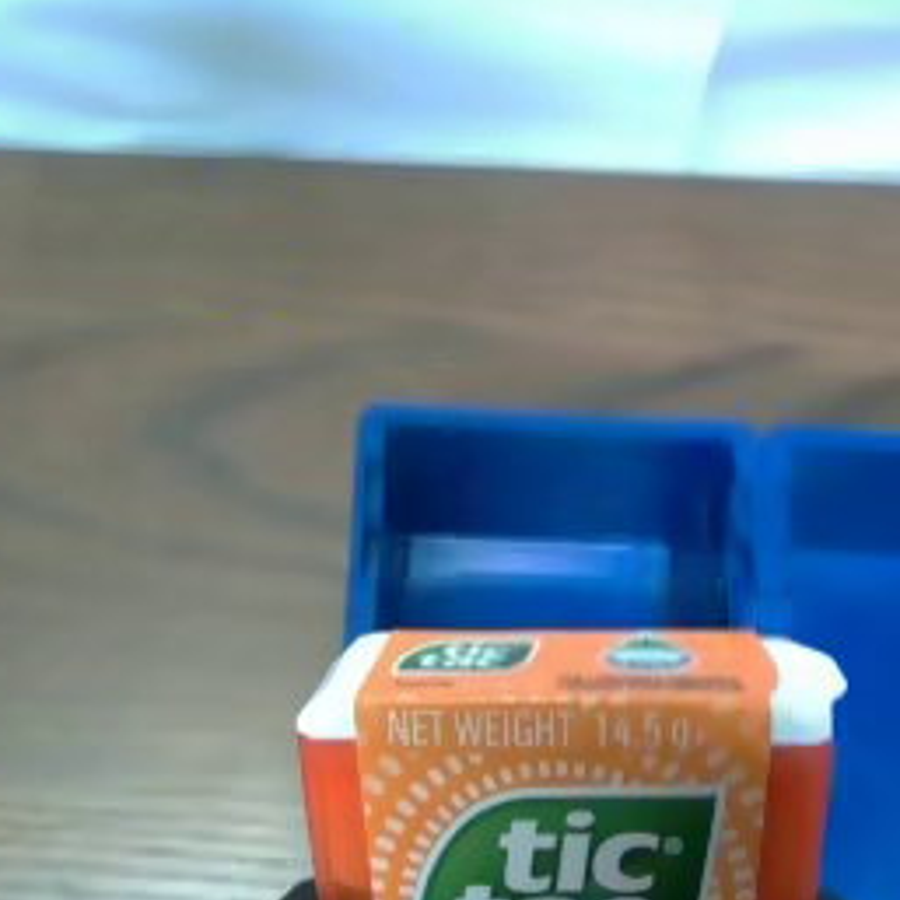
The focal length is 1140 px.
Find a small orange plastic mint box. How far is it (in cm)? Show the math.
Location: (562, 779)
Opposite edges: (323, 898), (814, 898)
Size in pixels = 814 - 323 = 491 px
Physical size: about 3.4 cm
Depth = focal length * physical size / size in pixels = 1140 * 3.4 / 491 = 7.9 cm
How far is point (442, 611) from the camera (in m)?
0.338
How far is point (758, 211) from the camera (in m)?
0.393
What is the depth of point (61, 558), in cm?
34.2
